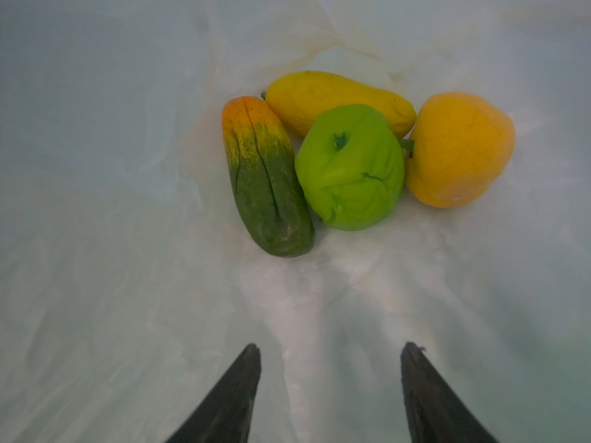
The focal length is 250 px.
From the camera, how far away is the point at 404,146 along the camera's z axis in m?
0.159

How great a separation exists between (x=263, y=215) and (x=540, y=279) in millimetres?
188

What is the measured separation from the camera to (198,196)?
0.708ft

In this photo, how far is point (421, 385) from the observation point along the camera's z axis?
0.238 feet

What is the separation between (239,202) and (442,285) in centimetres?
14.5

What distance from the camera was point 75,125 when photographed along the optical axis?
275 mm

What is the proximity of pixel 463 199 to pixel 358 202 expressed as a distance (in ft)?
0.246

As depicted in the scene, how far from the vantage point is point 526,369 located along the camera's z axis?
0.130 m

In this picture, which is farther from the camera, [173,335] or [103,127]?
[103,127]

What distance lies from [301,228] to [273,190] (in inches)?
1.17

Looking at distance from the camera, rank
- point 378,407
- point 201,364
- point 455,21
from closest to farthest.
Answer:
1. point 378,407
2. point 201,364
3. point 455,21

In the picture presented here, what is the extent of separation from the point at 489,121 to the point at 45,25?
0.523 m

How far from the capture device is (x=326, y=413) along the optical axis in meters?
0.143

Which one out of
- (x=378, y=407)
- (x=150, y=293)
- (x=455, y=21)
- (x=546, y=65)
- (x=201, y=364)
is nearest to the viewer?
(x=378, y=407)

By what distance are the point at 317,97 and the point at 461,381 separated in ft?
0.635

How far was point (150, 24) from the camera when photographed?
334mm

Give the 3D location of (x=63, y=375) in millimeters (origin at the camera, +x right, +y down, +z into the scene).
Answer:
(-143, 90, 180)

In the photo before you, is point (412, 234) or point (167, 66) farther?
point (167, 66)

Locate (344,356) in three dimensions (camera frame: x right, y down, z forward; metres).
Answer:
(0.032, 0.078, 0.151)

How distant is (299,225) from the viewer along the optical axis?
161 mm

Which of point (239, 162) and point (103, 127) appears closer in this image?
point (239, 162)

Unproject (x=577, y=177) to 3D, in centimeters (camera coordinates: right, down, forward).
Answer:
(22.2, -3.3, 16.4)

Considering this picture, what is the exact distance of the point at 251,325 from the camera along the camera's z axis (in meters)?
0.169
